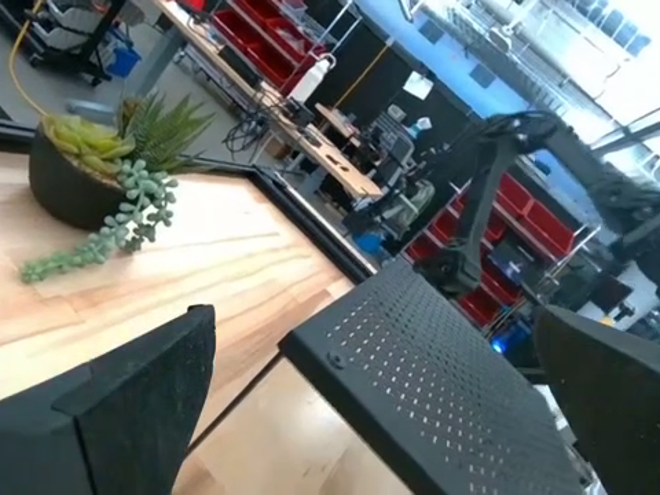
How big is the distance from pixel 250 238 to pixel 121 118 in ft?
0.858

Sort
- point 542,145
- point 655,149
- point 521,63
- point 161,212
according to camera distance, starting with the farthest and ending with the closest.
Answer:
point 521,63, point 655,149, point 542,145, point 161,212

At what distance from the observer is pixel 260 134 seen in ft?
10.328

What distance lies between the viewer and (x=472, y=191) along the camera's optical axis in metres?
0.776

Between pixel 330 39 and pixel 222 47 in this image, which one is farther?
pixel 330 39

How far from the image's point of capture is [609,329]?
0.088 meters

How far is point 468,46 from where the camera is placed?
4.713m

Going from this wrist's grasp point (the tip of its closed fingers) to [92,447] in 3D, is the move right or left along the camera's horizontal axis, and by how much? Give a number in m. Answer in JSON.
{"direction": "left", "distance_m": 0.045}

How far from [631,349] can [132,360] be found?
0.088m

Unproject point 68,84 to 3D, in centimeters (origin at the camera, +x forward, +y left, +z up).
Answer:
(298.3, 173.7, 108.1)

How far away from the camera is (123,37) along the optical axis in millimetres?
3193

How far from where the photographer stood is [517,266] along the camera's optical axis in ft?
13.393

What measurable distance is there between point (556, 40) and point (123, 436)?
5.249m

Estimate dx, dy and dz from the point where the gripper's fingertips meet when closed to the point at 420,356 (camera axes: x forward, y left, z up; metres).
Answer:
(0.175, -0.045, -0.050)

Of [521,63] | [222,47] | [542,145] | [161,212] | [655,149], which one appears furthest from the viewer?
[521,63]

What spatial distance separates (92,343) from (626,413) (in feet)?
1.000

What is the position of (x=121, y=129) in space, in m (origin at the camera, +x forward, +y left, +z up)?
(0.376, 0.174, 0.098)

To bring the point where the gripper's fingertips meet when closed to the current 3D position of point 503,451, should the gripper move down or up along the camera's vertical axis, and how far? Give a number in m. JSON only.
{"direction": "down", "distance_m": 0.098}

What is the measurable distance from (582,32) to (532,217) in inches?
74.31

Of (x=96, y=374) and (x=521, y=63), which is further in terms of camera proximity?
(x=521, y=63)

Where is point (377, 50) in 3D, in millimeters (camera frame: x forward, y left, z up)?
(4412, -473, 1956)

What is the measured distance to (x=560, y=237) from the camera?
3.990 meters

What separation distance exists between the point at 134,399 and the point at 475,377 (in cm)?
30.6

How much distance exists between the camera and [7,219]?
0.325 meters

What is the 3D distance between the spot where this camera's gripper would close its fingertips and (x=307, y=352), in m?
0.094

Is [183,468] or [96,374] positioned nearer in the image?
[96,374]

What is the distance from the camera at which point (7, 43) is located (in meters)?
2.790
